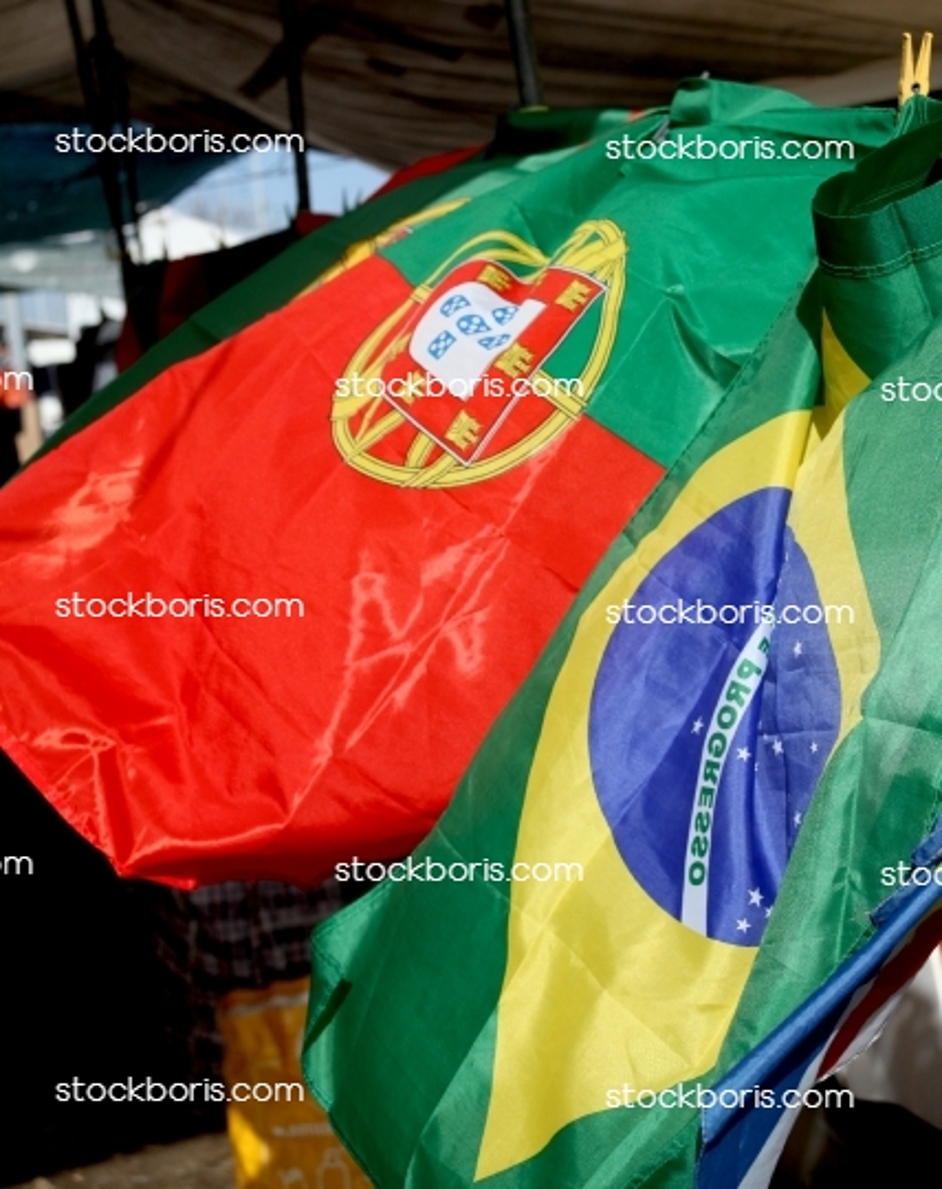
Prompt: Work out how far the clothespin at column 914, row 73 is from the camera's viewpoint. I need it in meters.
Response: Its depth is about 2.077 meters.

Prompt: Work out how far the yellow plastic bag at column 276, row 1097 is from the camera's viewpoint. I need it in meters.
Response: Its depth is about 2.809 meters.

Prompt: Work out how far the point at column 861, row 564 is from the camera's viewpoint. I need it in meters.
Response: Its depth is about 1.817 meters.

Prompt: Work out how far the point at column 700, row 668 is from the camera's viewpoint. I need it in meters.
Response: Its depth is about 1.919 meters.

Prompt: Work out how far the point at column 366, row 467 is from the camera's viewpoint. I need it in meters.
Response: Its depth is about 2.200 meters.

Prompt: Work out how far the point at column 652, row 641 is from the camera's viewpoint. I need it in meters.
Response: Its depth is about 1.943 meters.

